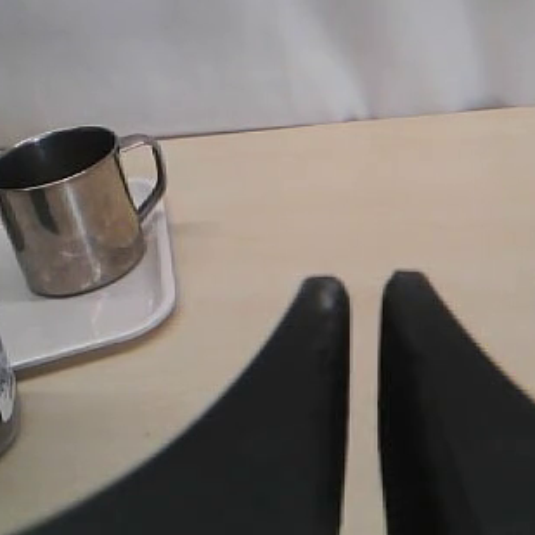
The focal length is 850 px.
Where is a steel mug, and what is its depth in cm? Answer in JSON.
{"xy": [56, 186], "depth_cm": 52.3}
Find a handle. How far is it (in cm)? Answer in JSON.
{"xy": [137, 141], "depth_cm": 62.9}
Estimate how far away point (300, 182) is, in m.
0.681
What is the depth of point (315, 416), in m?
0.078
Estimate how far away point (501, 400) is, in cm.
8.2
